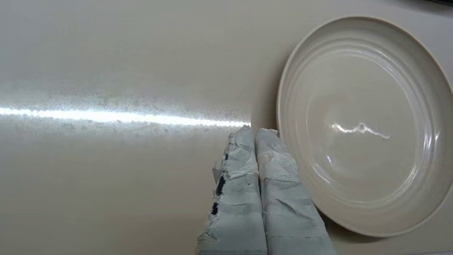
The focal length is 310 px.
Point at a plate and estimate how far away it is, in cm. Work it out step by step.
Pixel: (368, 116)
Edge pixels: (322, 24), (421, 224)
Apparent span = √((421 − 322)² + (224 − 24)²) = 223 px
Actual span ≈ 19.7 cm
Distance from the camera = focal length × actual span ÷ apparent span = 310 × 19.7 ÷ 223 = 27.4 cm
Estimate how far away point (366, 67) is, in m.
0.304
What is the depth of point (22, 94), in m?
0.213
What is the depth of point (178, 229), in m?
0.236
